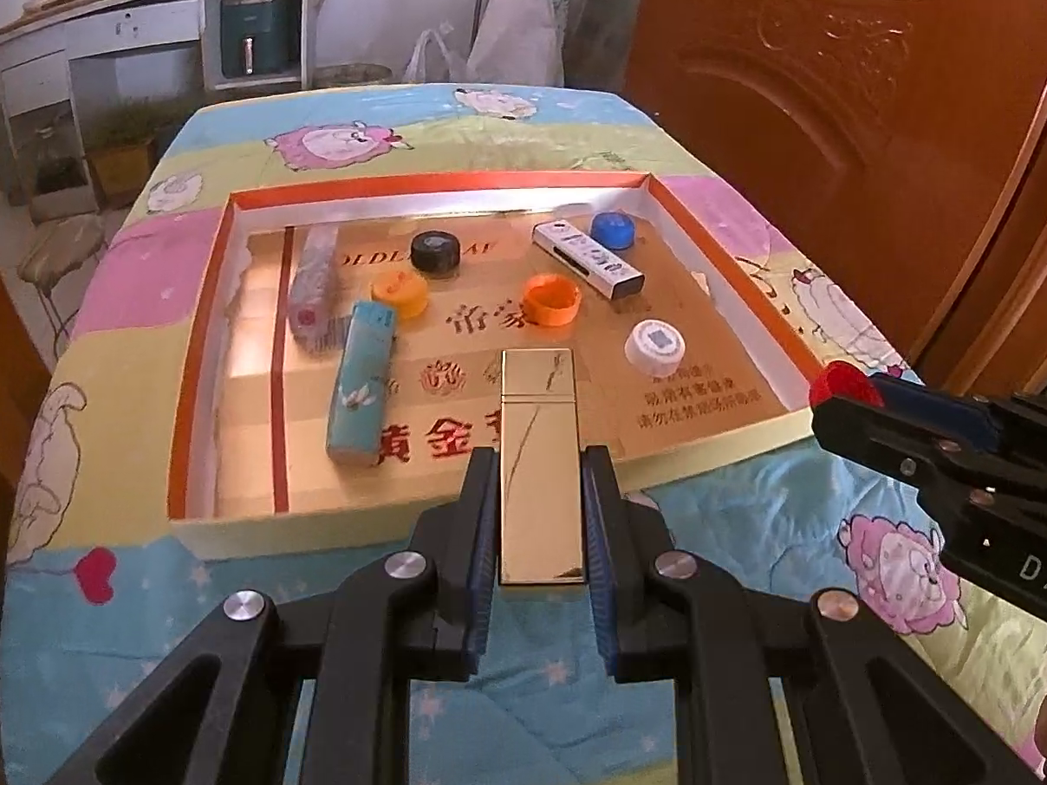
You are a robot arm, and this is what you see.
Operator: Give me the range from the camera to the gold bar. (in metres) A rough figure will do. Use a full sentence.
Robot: The distance from the camera to the gold bar comes out to 0.11 m.
